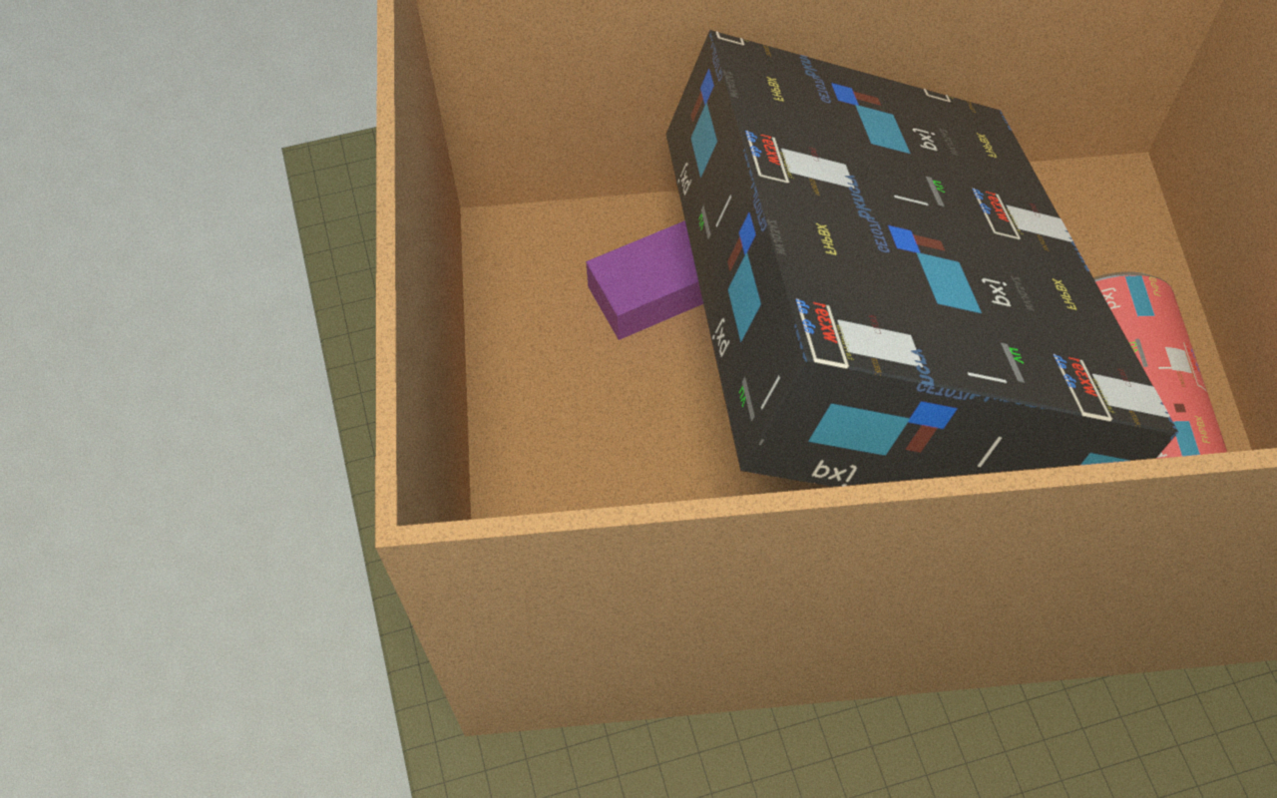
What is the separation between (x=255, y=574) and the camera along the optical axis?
1500mm

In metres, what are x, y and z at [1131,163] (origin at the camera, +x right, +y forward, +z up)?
(0.276, 0.759, 0.132)

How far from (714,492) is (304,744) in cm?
89.3

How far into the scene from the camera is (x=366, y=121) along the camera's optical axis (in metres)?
1.81

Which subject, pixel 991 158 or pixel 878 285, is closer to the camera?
pixel 878 285

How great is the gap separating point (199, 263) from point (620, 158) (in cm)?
111.8

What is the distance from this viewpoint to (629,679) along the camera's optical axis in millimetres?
560

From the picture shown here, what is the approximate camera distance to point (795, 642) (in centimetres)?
53.8

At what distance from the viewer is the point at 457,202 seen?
73.4cm

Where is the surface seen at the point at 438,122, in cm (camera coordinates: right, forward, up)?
(-9.8, 66.8, 13.6)

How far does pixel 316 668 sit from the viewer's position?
1447 millimetres

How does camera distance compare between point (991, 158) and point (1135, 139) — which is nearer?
point (991, 158)

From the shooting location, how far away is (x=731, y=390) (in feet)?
1.72

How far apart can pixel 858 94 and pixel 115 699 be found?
113.3cm

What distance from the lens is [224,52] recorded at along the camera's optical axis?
1.87m

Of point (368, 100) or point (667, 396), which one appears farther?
point (368, 100)

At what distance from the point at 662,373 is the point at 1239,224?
0.961ft

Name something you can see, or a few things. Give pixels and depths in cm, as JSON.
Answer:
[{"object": "block", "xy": [645, 281], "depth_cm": 69.5}]
